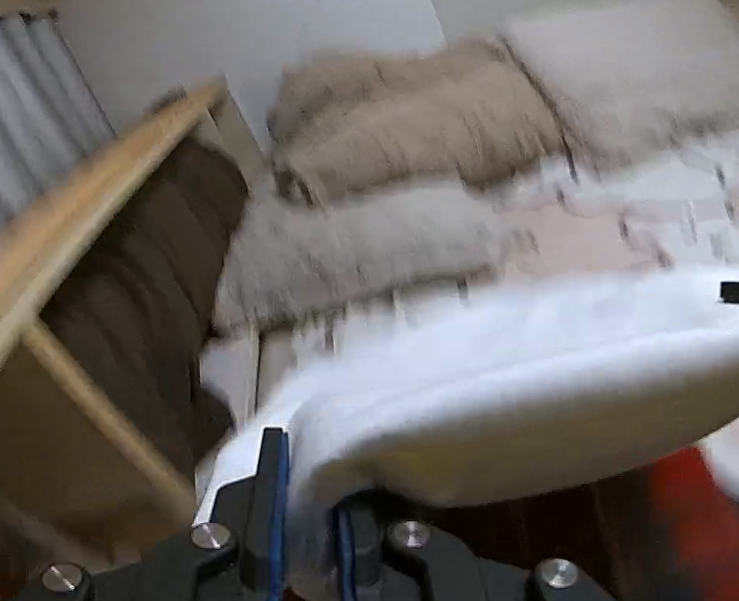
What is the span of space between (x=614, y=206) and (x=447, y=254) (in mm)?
292

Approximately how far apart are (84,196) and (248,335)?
318 millimetres

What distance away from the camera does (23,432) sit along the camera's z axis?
0.234 m

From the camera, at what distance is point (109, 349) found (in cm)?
32.9

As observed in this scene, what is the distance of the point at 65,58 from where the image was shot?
0.898m

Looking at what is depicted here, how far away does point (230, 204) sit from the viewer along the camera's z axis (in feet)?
2.494

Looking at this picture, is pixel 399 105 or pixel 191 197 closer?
pixel 191 197

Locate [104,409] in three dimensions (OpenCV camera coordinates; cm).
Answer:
(-16.4, 6.8, 26.0)

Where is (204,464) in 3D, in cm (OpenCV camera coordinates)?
(-15.5, 15.7, 41.8)

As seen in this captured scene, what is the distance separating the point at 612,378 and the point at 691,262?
56.4 cm

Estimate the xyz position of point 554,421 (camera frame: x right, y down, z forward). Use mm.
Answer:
(37, 23, 88)

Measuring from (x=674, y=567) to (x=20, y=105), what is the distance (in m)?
1.074

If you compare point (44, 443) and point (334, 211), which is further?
point (334, 211)

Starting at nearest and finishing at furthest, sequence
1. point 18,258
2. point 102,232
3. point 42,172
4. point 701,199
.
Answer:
point 18,258
point 102,232
point 701,199
point 42,172

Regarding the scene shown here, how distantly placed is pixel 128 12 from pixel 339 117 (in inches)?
27.34

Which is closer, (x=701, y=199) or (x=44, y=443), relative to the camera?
(x=44, y=443)

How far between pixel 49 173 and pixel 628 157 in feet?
3.448

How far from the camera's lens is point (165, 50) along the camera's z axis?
3.313ft

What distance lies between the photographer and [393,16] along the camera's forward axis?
3.482 feet

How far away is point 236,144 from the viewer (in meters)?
1.102

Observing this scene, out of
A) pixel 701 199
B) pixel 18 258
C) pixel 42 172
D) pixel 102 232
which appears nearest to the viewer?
pixel 18 258

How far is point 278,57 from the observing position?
107.8 cm

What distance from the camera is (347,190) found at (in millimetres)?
688
